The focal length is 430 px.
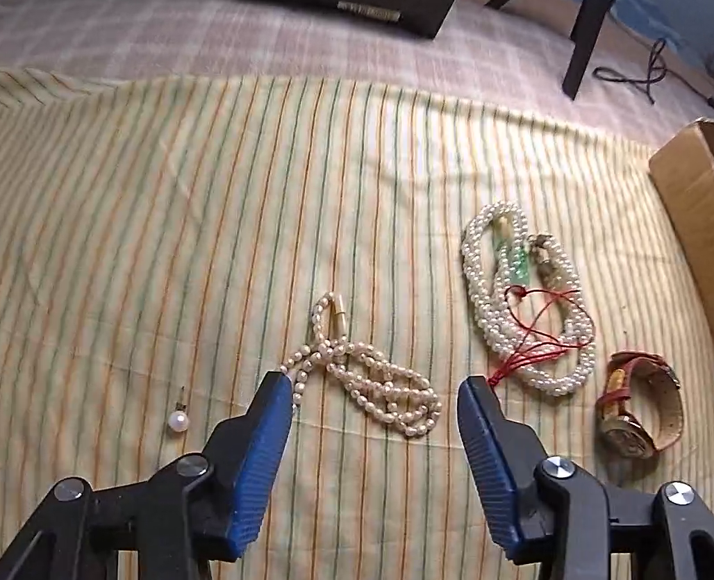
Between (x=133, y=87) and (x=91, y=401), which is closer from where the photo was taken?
(x=91, y=401)

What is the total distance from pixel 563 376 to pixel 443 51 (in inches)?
9.50

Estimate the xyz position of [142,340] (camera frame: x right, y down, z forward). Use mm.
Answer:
(-89, 21, 162)

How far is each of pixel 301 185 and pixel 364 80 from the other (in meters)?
0.095

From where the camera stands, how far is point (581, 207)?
0.793 feet

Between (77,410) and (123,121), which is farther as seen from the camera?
(123,121)

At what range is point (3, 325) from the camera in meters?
0.146

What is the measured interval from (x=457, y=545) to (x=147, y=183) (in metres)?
0.219

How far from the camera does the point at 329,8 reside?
26.9 cm

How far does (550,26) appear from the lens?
34.6 cm

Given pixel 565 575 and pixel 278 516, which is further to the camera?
pixel 278 516

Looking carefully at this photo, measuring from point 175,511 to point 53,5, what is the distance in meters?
0.396

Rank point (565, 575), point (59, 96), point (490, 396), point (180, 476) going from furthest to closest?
point (59, 96), point (490, 396), point (180, 476), point (565, 575)

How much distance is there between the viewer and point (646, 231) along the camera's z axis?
9.75 inches

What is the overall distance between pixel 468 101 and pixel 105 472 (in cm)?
28.2

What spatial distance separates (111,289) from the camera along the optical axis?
16.6cm

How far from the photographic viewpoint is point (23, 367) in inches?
5.62

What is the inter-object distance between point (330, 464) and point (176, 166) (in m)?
0.157

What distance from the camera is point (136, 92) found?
0.660 ft

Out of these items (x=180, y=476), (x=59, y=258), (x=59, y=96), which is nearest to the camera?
(x=180, y=476)

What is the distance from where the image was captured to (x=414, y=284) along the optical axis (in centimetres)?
19.8

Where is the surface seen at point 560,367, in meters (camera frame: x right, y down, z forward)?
(0.101, 0.040, 0.194)

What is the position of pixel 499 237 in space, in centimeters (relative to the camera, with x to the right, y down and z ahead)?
(7.6, -2.8, 21.9)
